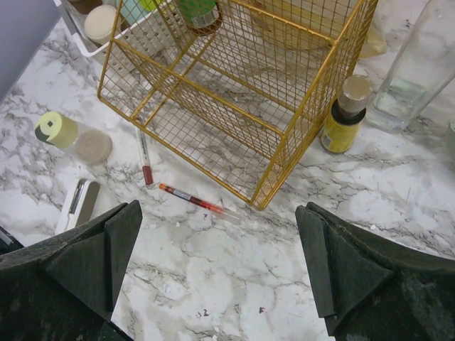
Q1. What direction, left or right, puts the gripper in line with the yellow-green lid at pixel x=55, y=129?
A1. Left.

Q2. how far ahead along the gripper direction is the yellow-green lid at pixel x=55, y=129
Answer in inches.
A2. 8.7 in.

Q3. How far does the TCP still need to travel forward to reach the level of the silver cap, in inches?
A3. 5.9 in.

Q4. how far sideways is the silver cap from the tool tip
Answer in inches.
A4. 5.1 in right.

